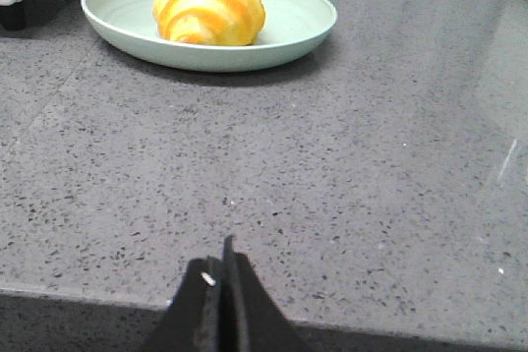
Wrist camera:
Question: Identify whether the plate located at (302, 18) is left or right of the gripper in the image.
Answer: Right

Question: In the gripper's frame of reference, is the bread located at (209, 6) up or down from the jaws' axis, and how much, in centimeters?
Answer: 5.4 cm up

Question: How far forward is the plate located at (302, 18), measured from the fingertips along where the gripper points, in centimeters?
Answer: Approx. 32.4 cm

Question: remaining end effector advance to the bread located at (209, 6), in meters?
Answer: Approx. 0.242 m

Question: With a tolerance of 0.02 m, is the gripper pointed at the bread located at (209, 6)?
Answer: No

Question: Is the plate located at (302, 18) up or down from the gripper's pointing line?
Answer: Up

